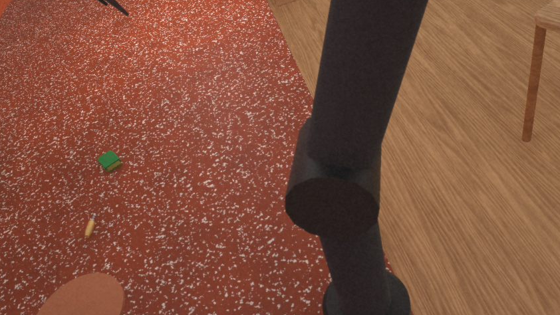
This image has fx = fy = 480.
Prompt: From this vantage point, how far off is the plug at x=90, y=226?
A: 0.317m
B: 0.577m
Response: B

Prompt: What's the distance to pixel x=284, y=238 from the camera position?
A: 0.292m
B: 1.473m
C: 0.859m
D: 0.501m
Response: D

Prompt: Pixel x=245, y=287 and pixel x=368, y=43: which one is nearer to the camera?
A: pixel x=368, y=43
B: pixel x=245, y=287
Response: A

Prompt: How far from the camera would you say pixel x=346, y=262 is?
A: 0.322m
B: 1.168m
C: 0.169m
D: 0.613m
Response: A

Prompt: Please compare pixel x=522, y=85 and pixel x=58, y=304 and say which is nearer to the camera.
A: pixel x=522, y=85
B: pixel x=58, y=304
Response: B

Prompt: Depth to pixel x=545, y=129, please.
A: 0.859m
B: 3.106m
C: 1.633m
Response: C

